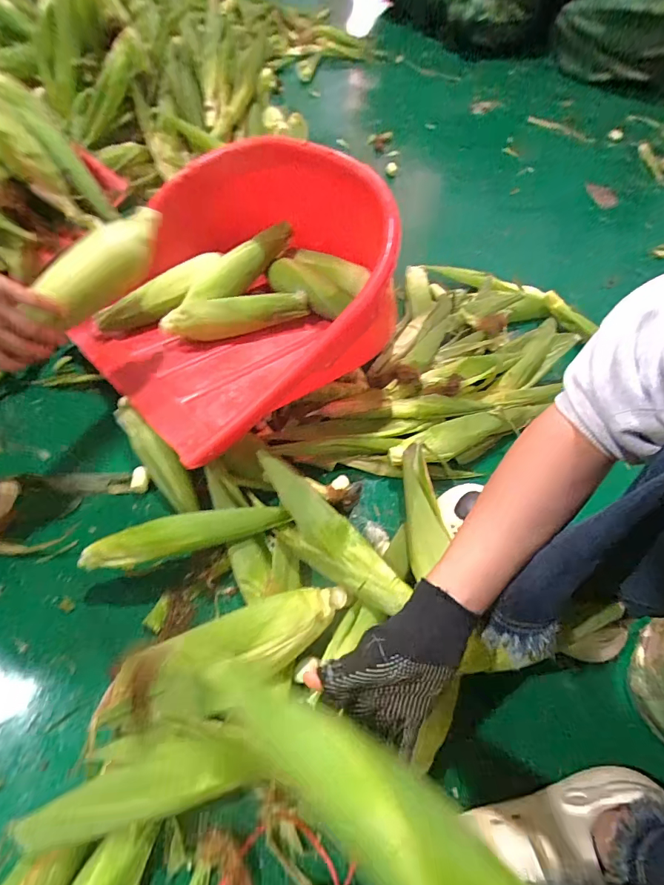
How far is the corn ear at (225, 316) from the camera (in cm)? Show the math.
Opposite edges: (158, 326), (310, 310)
Physical span ≈ 24.8 cm
Span in the image = sqrt((310 - 158)^2 + (326 - 310)^2) = 153 px
Focal length ≈ 420 px
Distance = focal length * physical span / span in the image = 420 * 24.8 / 153 = 68.1 cm
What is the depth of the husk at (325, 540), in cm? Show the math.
Opposite edges: (257, 454), (407, 600)
Physical span ≈ 25.0 cm
Span in the image = sqrt((407 - 257)^2 + (600 - 454)^2) = 209 px
Distance = focal length * physical span / span in the image = 420 * 25.0 / 209 = 50.2 cm
